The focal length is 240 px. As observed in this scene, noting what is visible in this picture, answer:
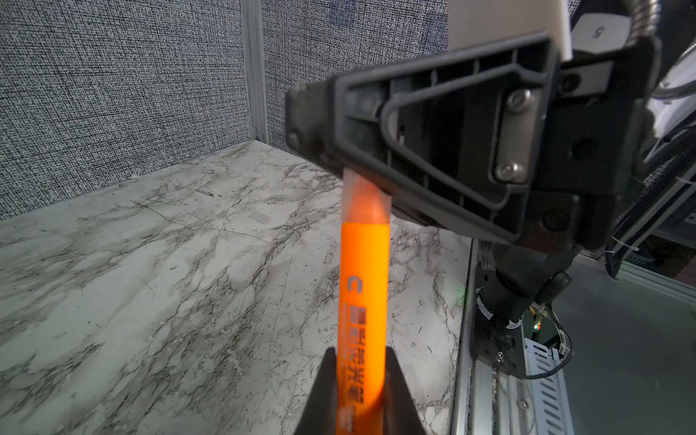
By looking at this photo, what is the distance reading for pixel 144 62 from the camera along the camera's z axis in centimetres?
51.5

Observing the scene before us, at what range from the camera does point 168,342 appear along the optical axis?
28.5 centimetres

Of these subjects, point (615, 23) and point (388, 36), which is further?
point (388, 36)

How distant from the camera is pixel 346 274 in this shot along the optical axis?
74mm

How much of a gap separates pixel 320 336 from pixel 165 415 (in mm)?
166

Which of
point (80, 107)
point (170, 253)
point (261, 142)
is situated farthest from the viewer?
point (261, 142)

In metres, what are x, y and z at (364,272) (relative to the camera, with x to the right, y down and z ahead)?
(0.003, 0.014, 0.072)

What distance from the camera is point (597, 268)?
538 mm

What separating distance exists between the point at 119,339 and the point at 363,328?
358mm

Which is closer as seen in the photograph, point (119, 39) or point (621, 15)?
point (621, 15)

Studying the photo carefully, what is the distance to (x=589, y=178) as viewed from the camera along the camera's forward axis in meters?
0.084

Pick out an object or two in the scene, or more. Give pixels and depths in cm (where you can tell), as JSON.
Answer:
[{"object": "clear pen cap", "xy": [365, 203]}, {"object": "orange pen", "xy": [363, 298], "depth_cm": 7.2}]

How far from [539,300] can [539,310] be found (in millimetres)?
135

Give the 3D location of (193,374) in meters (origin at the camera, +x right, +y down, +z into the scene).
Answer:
(-0.178, 0.157, 0.265)

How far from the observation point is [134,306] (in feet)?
1.021

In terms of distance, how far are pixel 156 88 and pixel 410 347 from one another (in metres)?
0.720

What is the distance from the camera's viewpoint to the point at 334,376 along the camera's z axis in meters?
0.076

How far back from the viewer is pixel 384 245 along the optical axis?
0.238 feet
